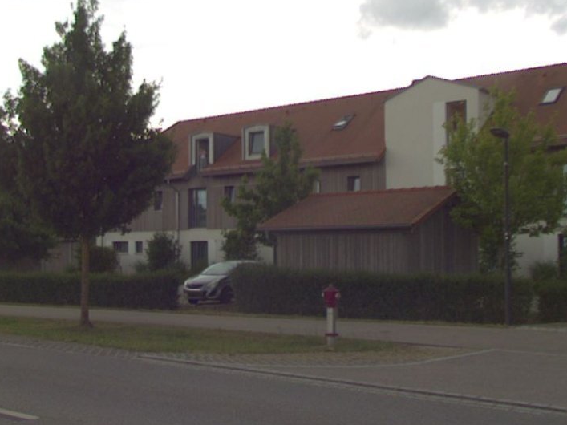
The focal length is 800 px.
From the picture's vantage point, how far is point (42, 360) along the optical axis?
10.5 metres

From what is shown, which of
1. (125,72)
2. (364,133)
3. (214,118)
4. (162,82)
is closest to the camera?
(125,72)

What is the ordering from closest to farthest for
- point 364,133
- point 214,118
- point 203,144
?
point 364,133
point 203,144
point 214,118

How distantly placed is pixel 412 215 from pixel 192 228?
24.6 m

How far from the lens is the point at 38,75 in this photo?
56.3 feet

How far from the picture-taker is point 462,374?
34.5ft

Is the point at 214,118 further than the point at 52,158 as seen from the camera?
Yes

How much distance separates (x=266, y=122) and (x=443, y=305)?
1146 inches

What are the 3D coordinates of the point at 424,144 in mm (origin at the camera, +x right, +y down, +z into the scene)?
(6169, -2948, 37056)

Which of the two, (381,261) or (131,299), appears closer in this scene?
(381,261)

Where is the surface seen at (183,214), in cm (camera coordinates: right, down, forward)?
(-573, 12, 4503)

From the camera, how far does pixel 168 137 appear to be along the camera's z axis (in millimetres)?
19469

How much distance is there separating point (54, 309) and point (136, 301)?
290 cm

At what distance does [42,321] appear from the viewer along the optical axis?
20760 millimetres

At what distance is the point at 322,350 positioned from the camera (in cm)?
1434

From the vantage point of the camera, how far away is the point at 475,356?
42.9 ft

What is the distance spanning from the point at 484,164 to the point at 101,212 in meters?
10.5

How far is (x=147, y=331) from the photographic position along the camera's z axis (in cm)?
1810

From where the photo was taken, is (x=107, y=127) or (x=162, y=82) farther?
(x=162, y=82)

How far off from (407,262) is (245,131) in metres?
22.3

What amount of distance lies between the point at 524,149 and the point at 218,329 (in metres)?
9.68

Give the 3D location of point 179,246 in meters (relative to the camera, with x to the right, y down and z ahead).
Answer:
(-6.01, 1.91, 45.27)

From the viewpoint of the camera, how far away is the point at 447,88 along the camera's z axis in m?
36.6
